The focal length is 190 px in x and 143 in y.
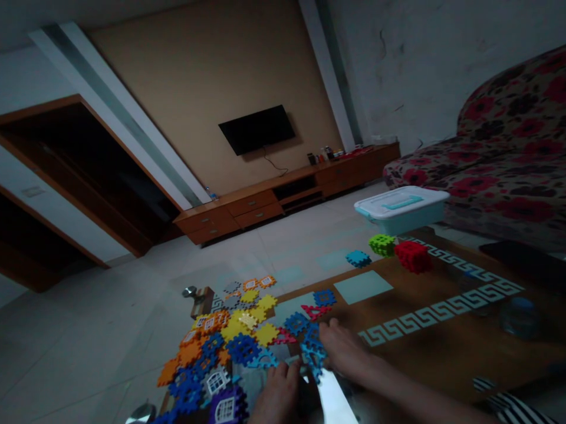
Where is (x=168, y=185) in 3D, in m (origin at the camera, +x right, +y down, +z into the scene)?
(-1.250, -0.382, 1.976)

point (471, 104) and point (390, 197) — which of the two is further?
point (471, 104)

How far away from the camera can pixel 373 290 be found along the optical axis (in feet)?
1.61

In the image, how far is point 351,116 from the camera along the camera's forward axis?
2.26 meters

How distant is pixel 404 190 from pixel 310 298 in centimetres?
61.5

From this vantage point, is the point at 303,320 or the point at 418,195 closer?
the point at 303,320

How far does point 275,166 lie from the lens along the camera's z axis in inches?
87.26

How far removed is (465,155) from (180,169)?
2.32 metres

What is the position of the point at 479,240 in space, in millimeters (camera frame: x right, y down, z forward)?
(998, 186, 992)

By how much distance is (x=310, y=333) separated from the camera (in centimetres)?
42.7

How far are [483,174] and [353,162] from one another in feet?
3.96

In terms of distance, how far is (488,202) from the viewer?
0.84m

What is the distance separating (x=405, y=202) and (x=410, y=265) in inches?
10.99

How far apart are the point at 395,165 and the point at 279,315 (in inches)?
48.57

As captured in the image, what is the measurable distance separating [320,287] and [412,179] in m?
0.95

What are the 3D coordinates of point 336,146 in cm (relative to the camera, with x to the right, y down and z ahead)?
(71.0, -115.9, 248.6)

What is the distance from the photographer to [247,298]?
22.75 inches

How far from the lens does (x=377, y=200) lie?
28.05 inches

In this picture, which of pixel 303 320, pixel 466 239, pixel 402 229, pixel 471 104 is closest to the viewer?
pixel 303 320

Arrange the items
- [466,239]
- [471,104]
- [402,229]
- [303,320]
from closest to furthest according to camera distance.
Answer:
1. [303,320]
2. [402,229]
3. [466,239]
4. [471,104]

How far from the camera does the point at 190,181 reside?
202.4 centimetres

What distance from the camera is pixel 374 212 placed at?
2.084 ft

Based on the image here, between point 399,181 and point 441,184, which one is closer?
point 441,184
